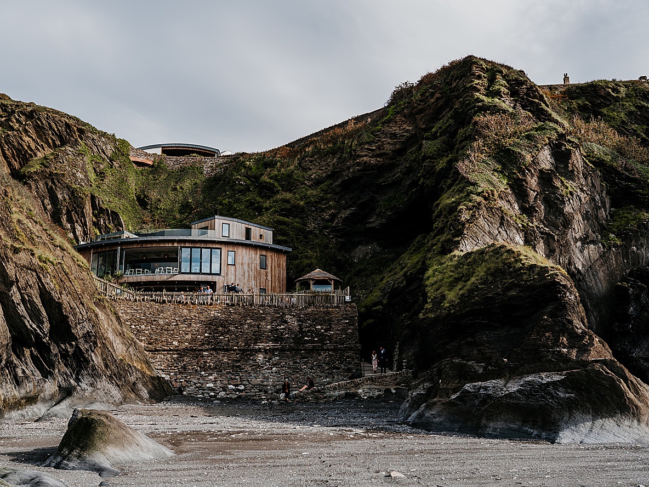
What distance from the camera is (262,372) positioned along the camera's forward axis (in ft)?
88.2

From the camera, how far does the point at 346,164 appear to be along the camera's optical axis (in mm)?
48408

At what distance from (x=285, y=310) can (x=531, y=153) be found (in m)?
18.3

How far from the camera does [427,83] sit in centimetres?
4930

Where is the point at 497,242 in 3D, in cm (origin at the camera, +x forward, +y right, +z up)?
(2680, 836, 4)

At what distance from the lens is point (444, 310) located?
23201 millimetres

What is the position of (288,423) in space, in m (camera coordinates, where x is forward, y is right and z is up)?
(18.45, -1.21, -6.03)

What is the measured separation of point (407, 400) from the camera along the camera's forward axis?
20.1 m

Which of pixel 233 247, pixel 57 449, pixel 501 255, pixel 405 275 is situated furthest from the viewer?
pixel 233 247

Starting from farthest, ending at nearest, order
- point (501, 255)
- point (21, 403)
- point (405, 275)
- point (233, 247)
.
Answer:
point (233, 247)
point (405, 275)
point (501, 255)
point (21, 403)

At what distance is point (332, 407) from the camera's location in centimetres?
2285

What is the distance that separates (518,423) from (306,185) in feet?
121

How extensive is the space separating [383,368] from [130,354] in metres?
11.8

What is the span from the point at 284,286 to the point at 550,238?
58.8 feet

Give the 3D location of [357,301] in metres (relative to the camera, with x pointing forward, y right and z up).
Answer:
(35.50, 2.13, -3.76)

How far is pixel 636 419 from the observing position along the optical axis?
1468cm

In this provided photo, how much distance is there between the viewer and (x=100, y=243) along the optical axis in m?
37.6

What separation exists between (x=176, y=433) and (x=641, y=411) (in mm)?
12719

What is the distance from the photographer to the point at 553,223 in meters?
33.1

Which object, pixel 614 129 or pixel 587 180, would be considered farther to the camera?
pixel 614 129

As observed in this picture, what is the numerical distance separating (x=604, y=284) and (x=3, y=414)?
30354 millimetres

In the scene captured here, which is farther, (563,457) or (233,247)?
(233,247)

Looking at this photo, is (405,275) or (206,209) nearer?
(405,275)
